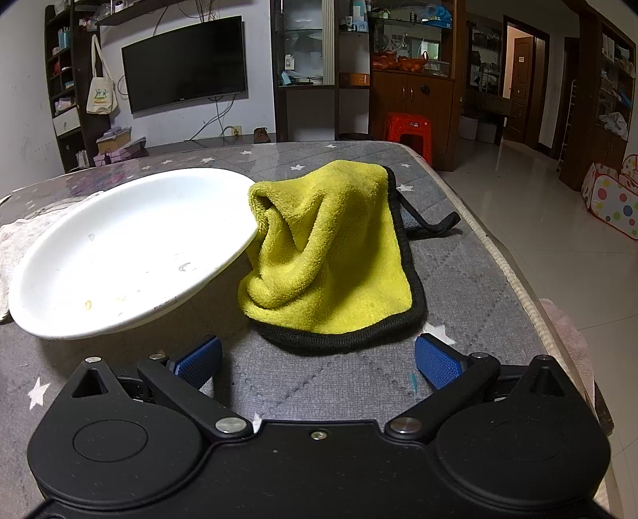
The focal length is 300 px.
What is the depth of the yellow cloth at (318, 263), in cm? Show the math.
Actual size: about 8.4 cm
Edge pixels: (301, 177), (332, 333)
Size in the image = sqrt((332 - 301)^2 + (333 - 177)^2) = 159 px
Depth = focal length * actual size / size in the image = 300 * 8.4 / 159 = 15.8 cm
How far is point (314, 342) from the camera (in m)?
0.135
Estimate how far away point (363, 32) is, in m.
1.479
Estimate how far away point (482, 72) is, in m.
2.967
